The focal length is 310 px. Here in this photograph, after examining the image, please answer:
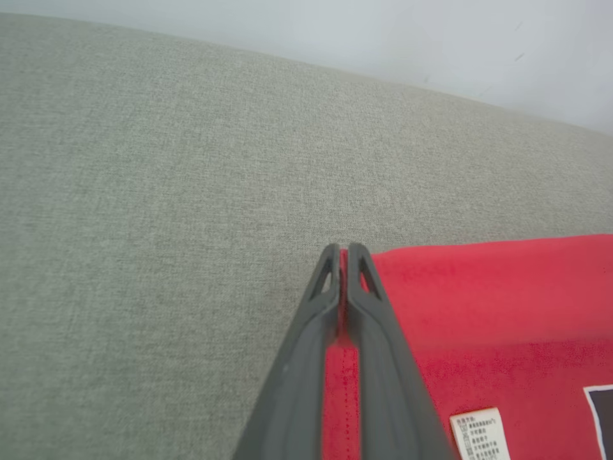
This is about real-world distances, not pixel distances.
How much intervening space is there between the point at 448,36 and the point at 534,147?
0.224 metres

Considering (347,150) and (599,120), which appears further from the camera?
(599,120)

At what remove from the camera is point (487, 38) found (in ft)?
1.241

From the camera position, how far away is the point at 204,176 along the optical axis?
17.0cm

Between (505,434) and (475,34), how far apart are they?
17.62 inches

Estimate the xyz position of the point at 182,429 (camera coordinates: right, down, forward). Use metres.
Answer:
(-0.044, 0.072, 0.116)

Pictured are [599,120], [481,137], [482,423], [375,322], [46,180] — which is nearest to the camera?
[375,322]

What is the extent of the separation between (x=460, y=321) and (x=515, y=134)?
20.5cm

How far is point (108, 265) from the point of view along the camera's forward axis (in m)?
0.140

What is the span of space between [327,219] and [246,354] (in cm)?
7.6

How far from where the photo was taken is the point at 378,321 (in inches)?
2.79

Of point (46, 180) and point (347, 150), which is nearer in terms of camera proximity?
point (46, 180)

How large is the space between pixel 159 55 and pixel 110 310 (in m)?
0.184

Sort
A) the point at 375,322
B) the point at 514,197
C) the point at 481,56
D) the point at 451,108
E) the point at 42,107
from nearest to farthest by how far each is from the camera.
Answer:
1. the point at 375,322
2. the point at 42,107
3. the point at 514,197
4. the point at 451,108
5. the point at 481,56

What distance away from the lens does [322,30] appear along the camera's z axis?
1.243 feet

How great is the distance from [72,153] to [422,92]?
0.260 m

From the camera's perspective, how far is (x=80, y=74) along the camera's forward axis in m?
0.200

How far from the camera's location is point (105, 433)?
11.3cm

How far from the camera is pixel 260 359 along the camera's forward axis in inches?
5.13

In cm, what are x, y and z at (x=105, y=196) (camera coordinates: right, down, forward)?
(-9.6, -1.6, 15.6)

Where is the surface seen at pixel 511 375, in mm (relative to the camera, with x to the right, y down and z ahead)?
(100, 72, 143)

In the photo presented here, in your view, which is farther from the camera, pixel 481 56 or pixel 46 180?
pixel 481 56

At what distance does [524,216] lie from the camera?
195 mm
